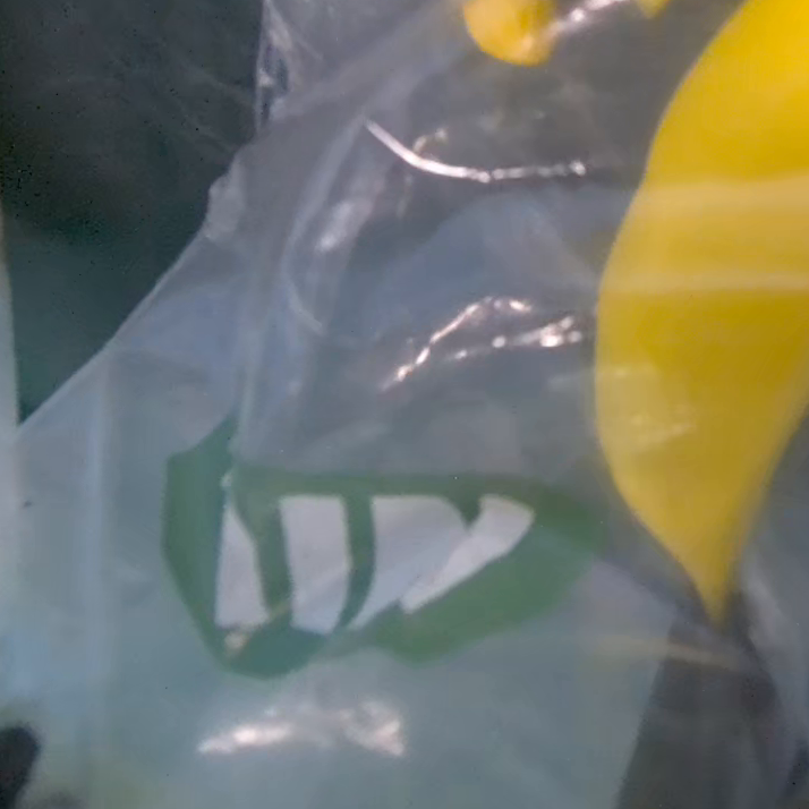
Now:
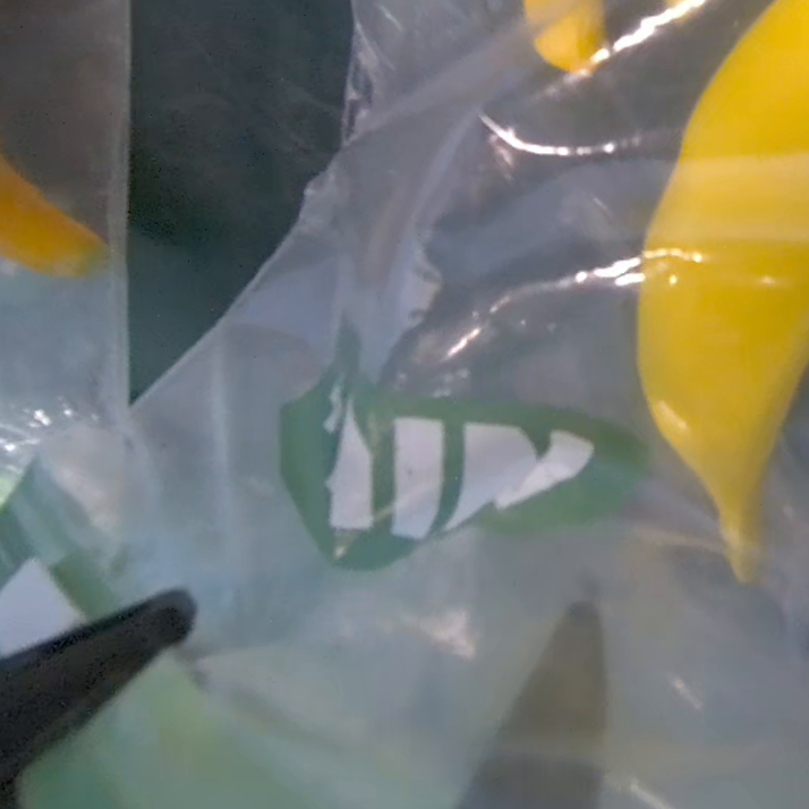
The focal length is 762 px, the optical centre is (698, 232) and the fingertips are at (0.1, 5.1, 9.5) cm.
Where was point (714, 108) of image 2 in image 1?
[687, 112]
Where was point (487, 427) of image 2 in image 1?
[401, 500]
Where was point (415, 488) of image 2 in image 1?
[318, 575]
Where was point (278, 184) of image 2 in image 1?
[181, 179]
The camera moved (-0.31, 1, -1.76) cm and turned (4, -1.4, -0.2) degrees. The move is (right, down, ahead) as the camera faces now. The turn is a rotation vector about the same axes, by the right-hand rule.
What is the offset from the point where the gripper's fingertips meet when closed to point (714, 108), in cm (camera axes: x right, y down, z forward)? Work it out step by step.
In image 1: (687, 112)
Lens distortion: small
Without the rotation = (687, 112) rotated by (-4, 1.4, 0.2) degrees = (706, 166)
Parallax in y = 166 − 108 = 58 px
Pixels from centre = 166 − 232 = -66 px
Depth = (focal length × move down − pixels from centre × move ahead) ÷ parallax = (762 × 1 − (-66) × (-1.76)) ÷ 58 = (762 − 116.16) ÷ 58 = 645.84 ÷ 58 = 11.1 cm
Right of the camera = (x − centre x) × depth ÷ focal length = (714 − 698) × 11.1 ÷ 762 = 0.2 cm
Down from the camera = (y − centre y) × depth ÷ focal length = (108 − 232) × 11.1 ÷ 762 = -1.8 cm
From the fingertips = (right, down, depth) − fingertips = (0.2, -1.8, 11.1) − (0.1, 5.1, 9.5) = (0.1, -6.9, 1.6) cm
Would the fingertips close on that exact spot? no
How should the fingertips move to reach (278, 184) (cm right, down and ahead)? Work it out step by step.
In image 1: (181, 179)
Lens distortion: small
Without the rotation = (181, 179) rotated by (-4, 1.4, 0.2) degrees = (209, 231)
Parallax in x = 209 − 278 = -69 px
Pixels from centre = 209 − 698 = -489 px
Depth = (focal length × move right − pixels from centre × move ahead) ÷ parallax = (762 × (-0.31) − (-489) × (-1.76)) ÷ (-69) = (-236.22 − 860.64) ÷ (-69) = -1096.86 ÷ (-69) = 15.9 cm
Right of the camera = (x − centre x) × depth ÷ focal length = (278 − 698) × 15.9 ÷ 762 = -8.8 cm
Down from the camera = (y − centre y) × depth ÷ focal length = (184 − 232) × 15.9 ÷ 762 = -1.0 cm
From the fingertips = (right, down, depth) − fingertips = (-8.8, -1.0, 15.9) − (0.1, 5.1, 9.5) = (-8.9, -6.1, 6.4) cm
Would the fingertips close on that exact spot? no
